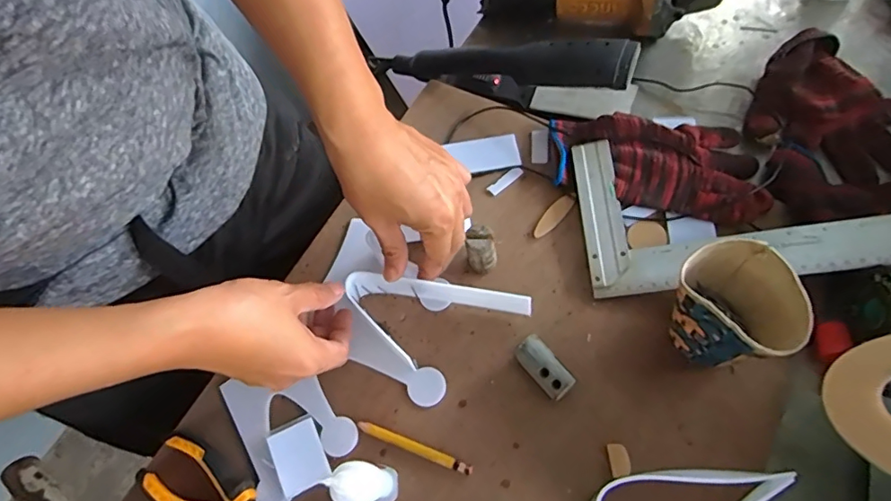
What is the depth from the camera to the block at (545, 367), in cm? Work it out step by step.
Edges: (521, 341), (567, 393)
Actual span parallel to the image plane ≈ 5.5 cm
Span in the image = sqrt((567 - 521)^2 + (393 - 341)^2) = 69 px
Focal length ≈ 520 px
Distance = focal length * actual span / span in the image = 520 * 5.5 / 69 = 41.4 cm
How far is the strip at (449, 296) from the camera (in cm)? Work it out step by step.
Edges: (345, 290), (531, 315)
Actual span parallel to the image plane ≈ 15.7 cm
Span in the image = sqrt((531 - 345)^2 + (315 - 290)^2) = 188 px
Distance = focal length * actual span / span in the image = 520 * 15.7 / 188 = 43.4 cm
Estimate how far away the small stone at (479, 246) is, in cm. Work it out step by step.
Edges: (476, 224), (484, 274)
Actual span parallel to the image plane ≈ 4.4 cm
Span in the image = sqrt((484 - 476)^2 + (274 - 224)^2) = 51 px
Distance = focal length * actual span / span in the image = 520 * 4.4 / 51 = 44.9 cm
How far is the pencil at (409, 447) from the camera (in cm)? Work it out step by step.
Edges: (357, 424), (472, 471)
Actual span parallel to the image plane ≈ 9.9 cm
Span in the image = sqrt((472 - 357)^2 + (471 - 424)^2) = 124 px
Distance = focal length * actual span / span in the image = 520 * 9.9 / 124 = 41.5 cm
